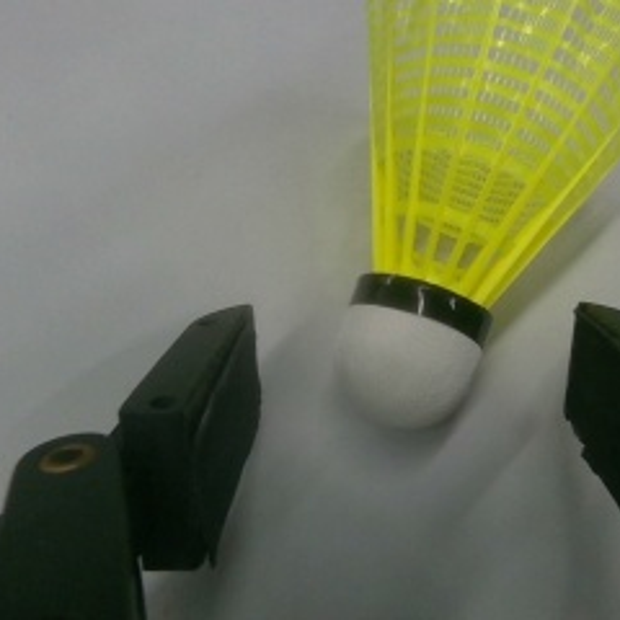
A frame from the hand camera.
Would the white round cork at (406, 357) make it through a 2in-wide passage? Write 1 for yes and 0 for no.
1
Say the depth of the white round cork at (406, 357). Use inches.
About 3.4in
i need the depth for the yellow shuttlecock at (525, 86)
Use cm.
About 8.4cm
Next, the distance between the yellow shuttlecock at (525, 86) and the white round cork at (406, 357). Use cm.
About 4.5cm
